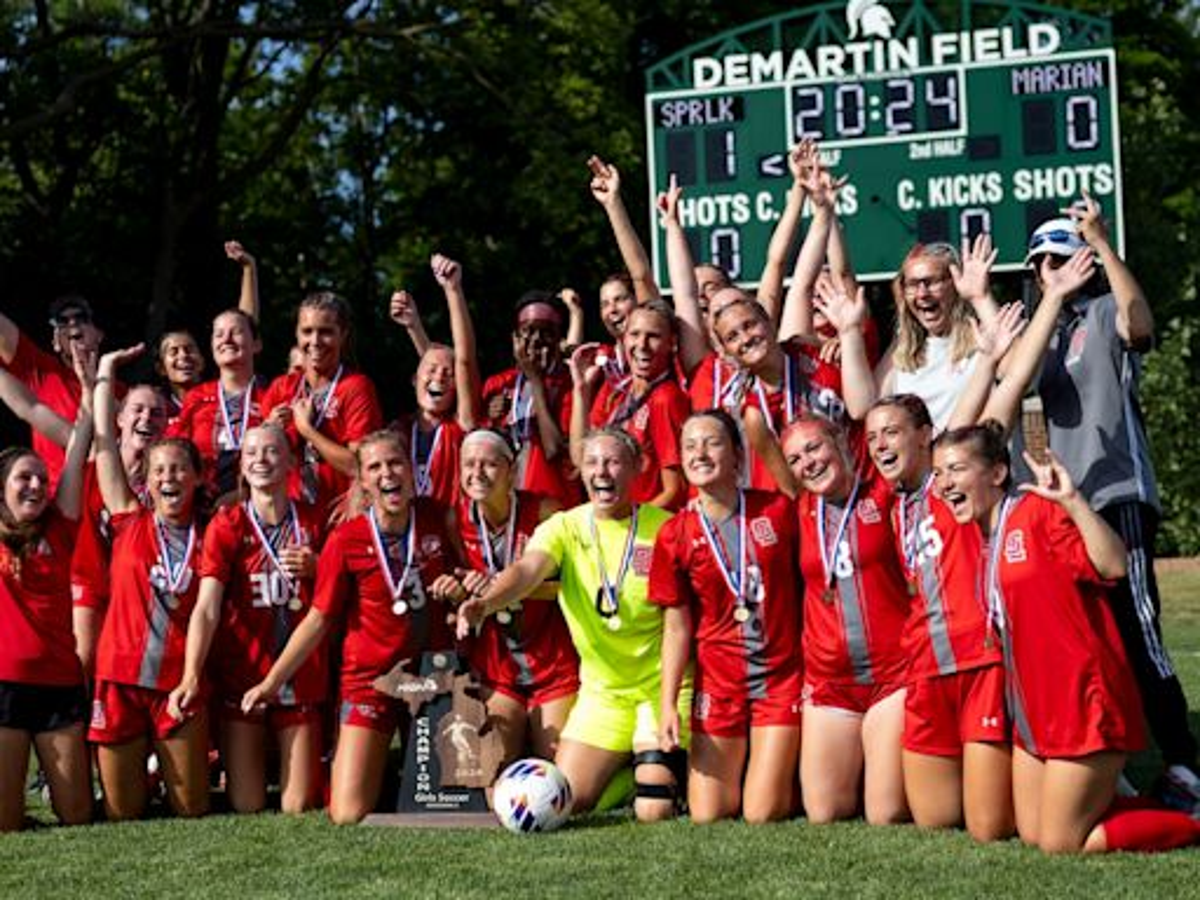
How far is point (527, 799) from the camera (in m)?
7.012
